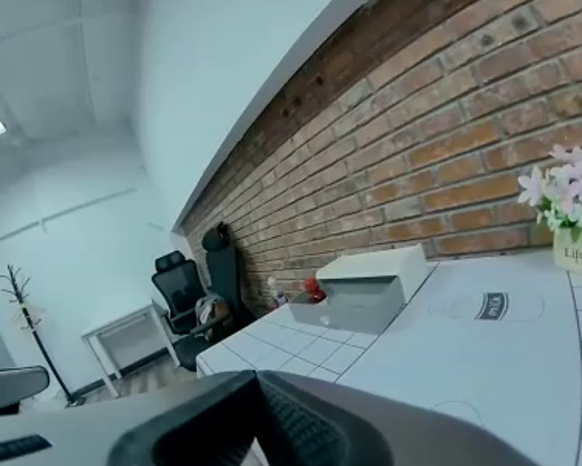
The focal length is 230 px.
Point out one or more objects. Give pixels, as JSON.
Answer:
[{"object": "box", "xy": [367, 299]}]

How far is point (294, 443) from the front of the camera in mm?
69

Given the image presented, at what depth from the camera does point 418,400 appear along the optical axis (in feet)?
0.73

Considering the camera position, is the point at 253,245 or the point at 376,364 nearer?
the point at 376,364

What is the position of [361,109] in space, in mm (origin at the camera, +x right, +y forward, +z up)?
(206, 640, 354)

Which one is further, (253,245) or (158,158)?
(158,158)

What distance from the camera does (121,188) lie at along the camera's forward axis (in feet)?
8.02

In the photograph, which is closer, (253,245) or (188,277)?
(253,245)

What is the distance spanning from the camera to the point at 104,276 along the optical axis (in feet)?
7.13

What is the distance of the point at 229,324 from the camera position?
52.84 inches

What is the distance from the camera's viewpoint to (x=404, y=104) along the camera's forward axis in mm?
549

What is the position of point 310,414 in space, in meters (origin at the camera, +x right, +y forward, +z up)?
(0.008, 0.066, -0.060)

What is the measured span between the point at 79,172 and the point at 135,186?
29.42 inches

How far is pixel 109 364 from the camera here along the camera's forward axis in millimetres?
1970

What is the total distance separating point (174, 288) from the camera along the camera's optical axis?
2.32m

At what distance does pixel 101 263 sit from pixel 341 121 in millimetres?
2854

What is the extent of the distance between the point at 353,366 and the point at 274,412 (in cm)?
29.9

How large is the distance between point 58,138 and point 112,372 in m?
3.06
